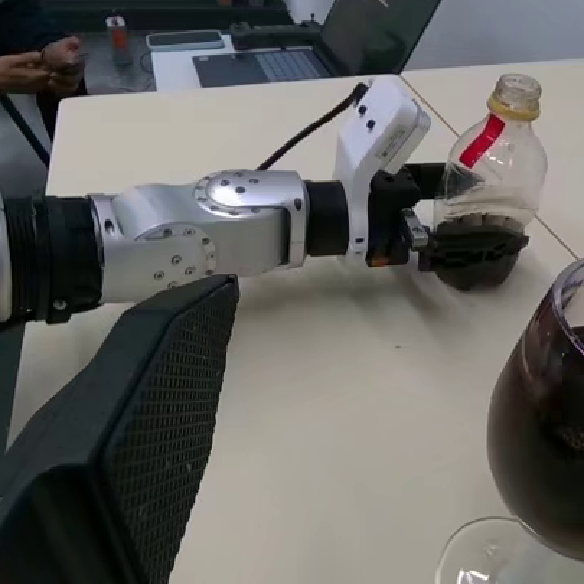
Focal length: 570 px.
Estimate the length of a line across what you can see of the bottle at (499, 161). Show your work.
True size ≈ 15.2 cm
Opposite edges: (462, 288), (525, 75)
Size in the image = √((525 - 462)² + (288 - 75)²) = 222 px
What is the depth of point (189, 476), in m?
0.077
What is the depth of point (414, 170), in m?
0.383
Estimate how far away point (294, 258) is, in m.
0.352
